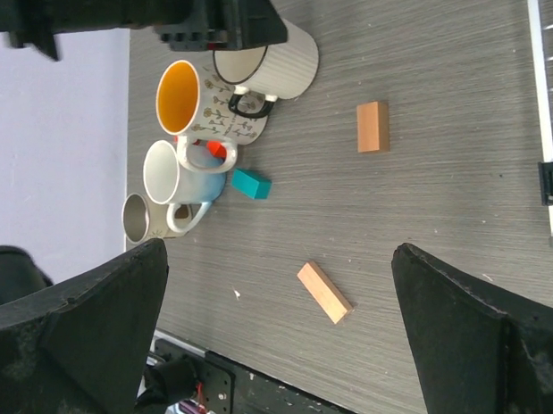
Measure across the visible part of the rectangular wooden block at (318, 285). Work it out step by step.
Actual size ≈ 7.3 cm
Endpoints: (304, 267), (344, 316)
Apparent size = √((344 - 304)² + (316 - 267)²) = 63 px
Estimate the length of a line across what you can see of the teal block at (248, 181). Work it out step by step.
Actual size ≈ 5.7 cm
Endpoints: (233, 173), (268, 193)
Apparent size = √((268 - 233)² + (193 - 173)²) = 40 px
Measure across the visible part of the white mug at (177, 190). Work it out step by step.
Actual size ≈ 10.6 cm
Endpoints: (142, 171), (208, 207)
Apparent size = √((208 - 142)² + (207 - 171)²) = 75 px
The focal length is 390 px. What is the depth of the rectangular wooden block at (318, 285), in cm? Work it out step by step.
Distance from the camera = focal length × actual size / apparent size = 390 × 7.3 / 63 = 45.2 cm
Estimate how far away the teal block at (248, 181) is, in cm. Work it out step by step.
Distance from the camera = focal length × actual size / apparent size = 390 × 5.7 / 40 = 55.6 cm
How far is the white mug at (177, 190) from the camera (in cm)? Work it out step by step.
Distance from the camera = focal length × actual size / apparent size = 390 × 10.6 / 75 = 55.1 cm
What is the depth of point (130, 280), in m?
0.11
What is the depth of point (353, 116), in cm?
43.7
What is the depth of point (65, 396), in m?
0.08
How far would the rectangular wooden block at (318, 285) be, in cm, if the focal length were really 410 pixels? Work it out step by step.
Distance from the camera = focal length × actual size / apparent size = 410 × 7.3 / 63 = 47.5 cm
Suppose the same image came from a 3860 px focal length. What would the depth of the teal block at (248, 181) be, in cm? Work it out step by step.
Distance from the camera = focal length × actual size / apparent size = 3860 × 5.7 / 40 = 550.0 cm
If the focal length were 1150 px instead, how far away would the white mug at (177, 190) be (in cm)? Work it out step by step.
Distance from the camera = focal length × actual size / apparent size = 1150 × 10.6 / 75 = 162.5 cm
